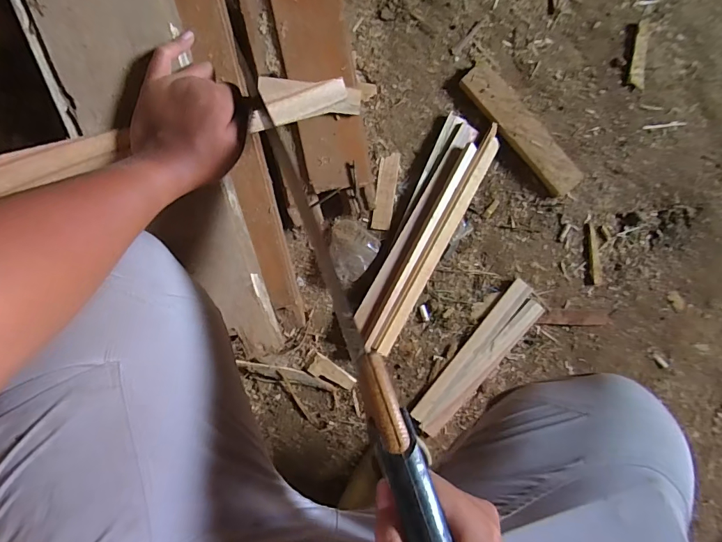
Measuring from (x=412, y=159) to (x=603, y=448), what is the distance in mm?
473

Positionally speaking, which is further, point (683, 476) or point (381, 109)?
point (381, 109)

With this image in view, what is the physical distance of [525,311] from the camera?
66.9cm

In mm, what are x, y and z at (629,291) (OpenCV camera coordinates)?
(469, 35, 690)

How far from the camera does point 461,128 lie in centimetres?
64.1

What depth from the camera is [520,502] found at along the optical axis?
0.351 metres

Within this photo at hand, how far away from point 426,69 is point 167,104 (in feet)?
1.392

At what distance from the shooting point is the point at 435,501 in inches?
10.07

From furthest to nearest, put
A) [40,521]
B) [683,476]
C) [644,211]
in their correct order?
1. [644,211]
2. [683,476]
3. [40,521]

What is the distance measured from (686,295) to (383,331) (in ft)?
1.797

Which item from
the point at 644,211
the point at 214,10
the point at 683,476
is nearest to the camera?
the point at 683,476

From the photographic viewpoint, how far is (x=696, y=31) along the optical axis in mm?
670

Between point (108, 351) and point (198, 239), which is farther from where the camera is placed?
point (198, 239)

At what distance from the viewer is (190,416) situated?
0.331m

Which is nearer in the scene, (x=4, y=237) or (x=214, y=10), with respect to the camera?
(x=4, y=237)

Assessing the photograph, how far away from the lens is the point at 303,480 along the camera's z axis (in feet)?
2.259

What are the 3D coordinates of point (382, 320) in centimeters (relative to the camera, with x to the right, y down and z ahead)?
(3.6, 7.9, 63.7)

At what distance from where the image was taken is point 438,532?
0.246 m

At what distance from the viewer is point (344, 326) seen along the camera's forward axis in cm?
64.9

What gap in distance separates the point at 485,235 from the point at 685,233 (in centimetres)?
36.4

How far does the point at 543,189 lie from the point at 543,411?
1.298ft

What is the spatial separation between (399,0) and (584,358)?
0.679 m

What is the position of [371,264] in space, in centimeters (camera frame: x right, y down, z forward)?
(1.8, -1.0, 64.1)
